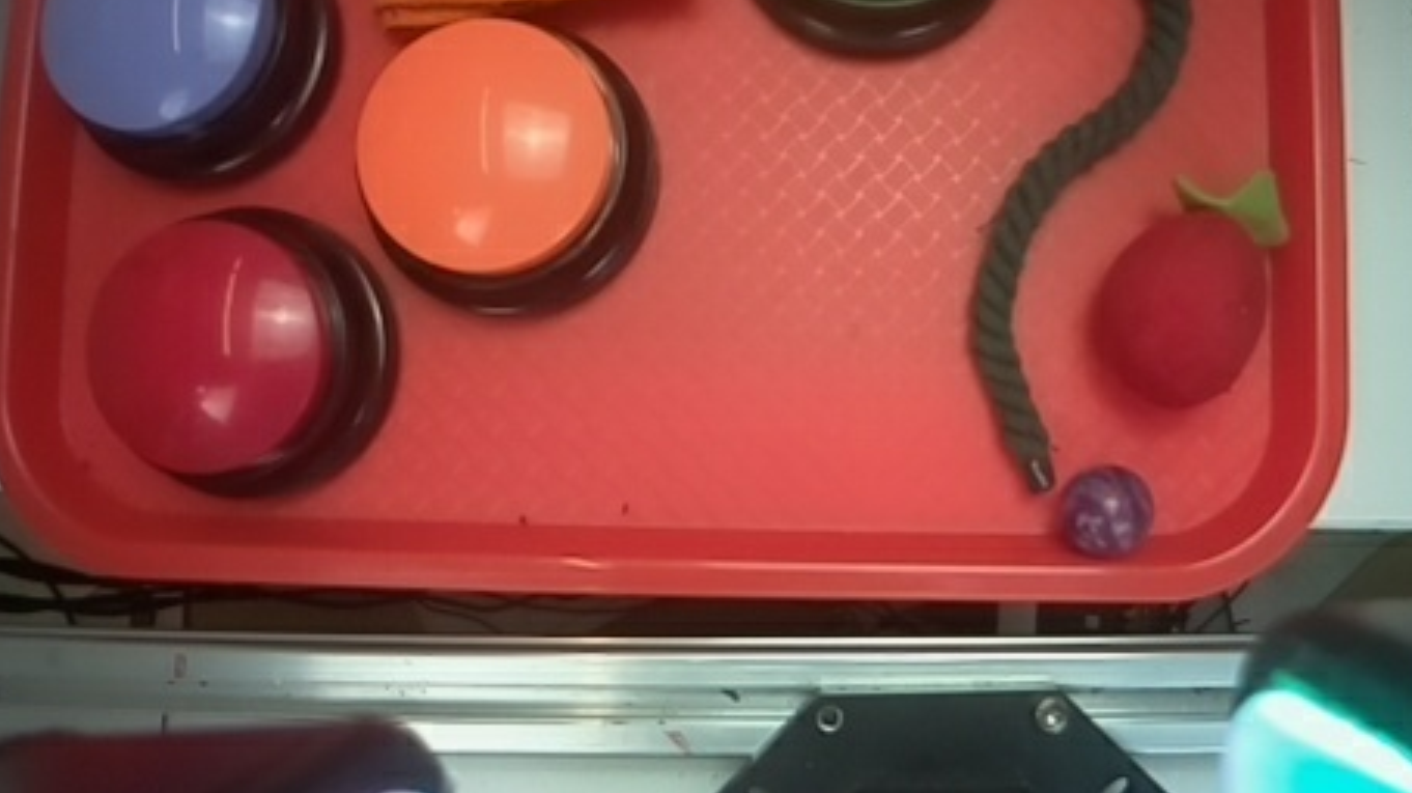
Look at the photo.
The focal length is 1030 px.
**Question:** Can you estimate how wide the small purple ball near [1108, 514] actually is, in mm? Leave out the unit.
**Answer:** 25

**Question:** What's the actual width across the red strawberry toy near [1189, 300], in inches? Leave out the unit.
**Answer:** 1.6

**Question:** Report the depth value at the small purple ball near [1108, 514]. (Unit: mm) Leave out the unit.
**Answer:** 281

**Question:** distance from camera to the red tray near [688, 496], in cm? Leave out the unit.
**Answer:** 29.4

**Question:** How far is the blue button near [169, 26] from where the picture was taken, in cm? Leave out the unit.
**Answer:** 26.9

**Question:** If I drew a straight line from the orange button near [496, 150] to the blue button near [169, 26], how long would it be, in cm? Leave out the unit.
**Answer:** 10.1

